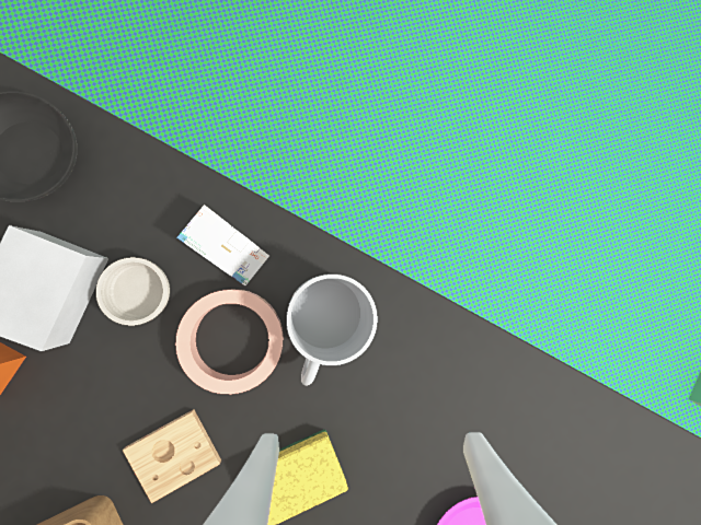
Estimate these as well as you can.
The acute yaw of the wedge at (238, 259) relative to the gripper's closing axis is 38°.
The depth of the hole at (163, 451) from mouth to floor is 0.8 cm.
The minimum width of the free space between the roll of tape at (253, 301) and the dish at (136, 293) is 2.1 cm.
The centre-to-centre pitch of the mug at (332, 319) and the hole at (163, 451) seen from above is 21.0 cm.
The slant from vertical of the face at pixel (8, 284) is 90°.
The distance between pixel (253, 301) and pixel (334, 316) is 8.8 cm.
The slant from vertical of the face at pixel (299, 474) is 90°.
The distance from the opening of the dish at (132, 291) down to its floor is 1.8 cm.
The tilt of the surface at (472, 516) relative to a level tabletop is 0°.
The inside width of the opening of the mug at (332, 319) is 7.5 cm.
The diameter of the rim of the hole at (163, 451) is 2.2 cm.
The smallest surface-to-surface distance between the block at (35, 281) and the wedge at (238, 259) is 7.7 cm.
